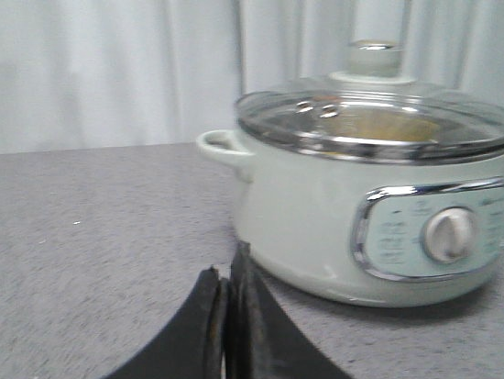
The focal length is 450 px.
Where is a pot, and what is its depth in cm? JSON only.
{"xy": [375, 173], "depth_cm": 29.9}
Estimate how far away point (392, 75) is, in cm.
37.2
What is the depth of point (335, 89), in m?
0.368
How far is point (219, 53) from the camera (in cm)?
73.1
